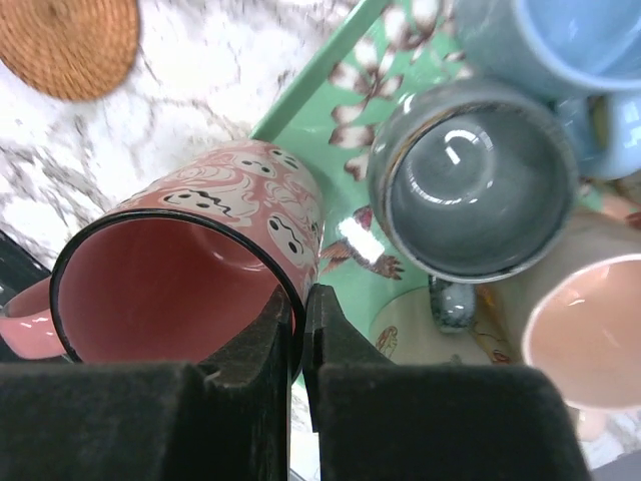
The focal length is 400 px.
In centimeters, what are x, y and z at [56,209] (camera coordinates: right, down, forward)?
(-20.6, -2.5, 30.2)

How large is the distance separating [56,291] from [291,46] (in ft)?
0.619

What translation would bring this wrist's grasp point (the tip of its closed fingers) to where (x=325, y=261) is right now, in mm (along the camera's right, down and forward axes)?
(9, -5, 136)

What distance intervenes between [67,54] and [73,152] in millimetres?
66

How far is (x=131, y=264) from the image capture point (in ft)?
0.519

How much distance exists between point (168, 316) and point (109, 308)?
0.028 meters

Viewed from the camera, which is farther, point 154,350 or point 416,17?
point 416,17

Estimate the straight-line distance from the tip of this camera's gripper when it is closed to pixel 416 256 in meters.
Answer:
0.061

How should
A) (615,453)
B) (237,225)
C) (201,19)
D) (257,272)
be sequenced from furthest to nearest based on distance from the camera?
1. (615,453)
2. (201,19)
3. (257,272)
4. (237,225)

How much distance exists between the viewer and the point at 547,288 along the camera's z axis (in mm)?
179

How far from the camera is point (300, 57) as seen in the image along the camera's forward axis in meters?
0.241

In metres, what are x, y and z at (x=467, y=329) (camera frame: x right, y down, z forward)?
(0.076, 0.045, 0.206)

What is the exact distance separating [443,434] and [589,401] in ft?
0.720

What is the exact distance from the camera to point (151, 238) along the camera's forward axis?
16.7 cm

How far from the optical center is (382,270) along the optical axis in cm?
28.1

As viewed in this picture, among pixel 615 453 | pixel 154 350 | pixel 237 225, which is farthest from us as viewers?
pixel 615 453

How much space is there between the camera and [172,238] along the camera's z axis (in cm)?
18.3

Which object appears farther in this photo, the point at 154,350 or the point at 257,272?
the point at 257,272

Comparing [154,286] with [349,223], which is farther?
[349,223]

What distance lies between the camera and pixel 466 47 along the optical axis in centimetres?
21.4

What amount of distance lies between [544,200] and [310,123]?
14.1 cm

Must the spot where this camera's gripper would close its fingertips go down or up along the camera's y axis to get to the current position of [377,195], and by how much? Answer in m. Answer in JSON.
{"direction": "up", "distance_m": 0.039}

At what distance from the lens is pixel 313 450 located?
64 mm

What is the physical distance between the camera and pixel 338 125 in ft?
0.816

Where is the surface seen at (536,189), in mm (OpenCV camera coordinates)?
(110, -27, 201)

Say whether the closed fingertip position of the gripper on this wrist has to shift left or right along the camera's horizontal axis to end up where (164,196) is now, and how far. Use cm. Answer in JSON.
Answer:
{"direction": "left", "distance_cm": 4.1}
